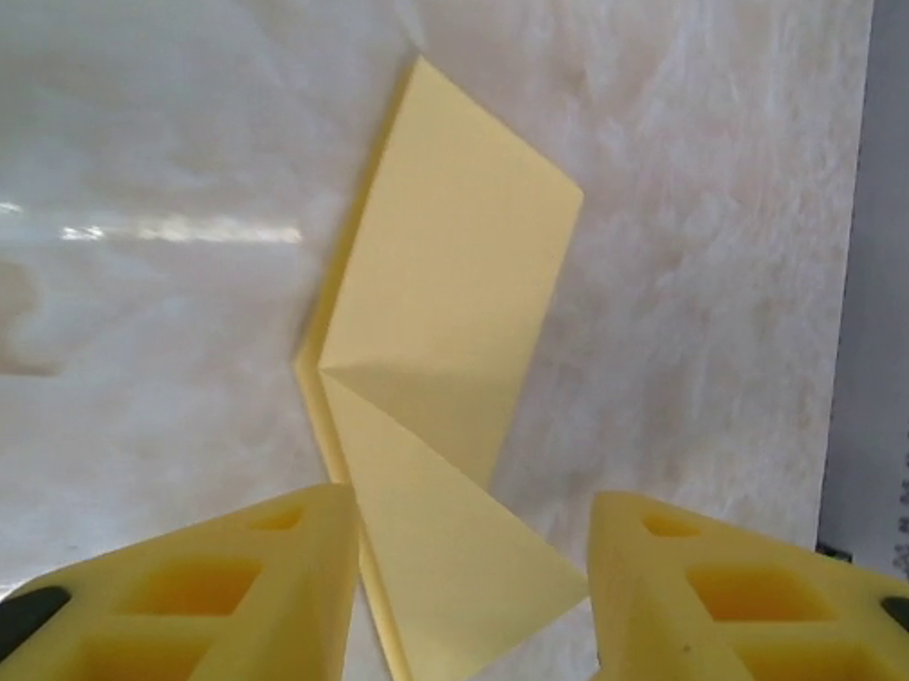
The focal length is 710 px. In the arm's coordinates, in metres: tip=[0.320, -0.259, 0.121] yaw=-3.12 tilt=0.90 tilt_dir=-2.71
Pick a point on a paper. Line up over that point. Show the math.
Paper: pixel (415, 352)
Going straight down, the gripper lands at: (125, 368)
Offset right in the picture ≈ 0.088 m
Offset up in the picture ≈ -0.012 m, after correcting for the viewing angle (in raw pixels, the point is above the landing spot)
Picture right, in the arm's axes = (cos(yaw), sin(yaw)) = (cos(-3.12), sin(-3.12)) = (-1.000, -0.022)
Picture up, in the arm's axes = (-sin(yaw), cos(yaw)) = (0.022, -1.000)
Move = offset right · picture right + offset up · picture up = 0.088 · (-1.000, -0.022) + (-0.012) · (0.022, -1.000) = (-0.088, 0.010) m
New position = tip + move = (0.320, -0.259) + (-0.088, 0.010) = (0.232, -0.249) m
Length of the move = √((-0.088)² + 0.010²) = 0.089 m
Lined up before moving (within 0.02 m)? 0.089 ≥ 0.02, so no
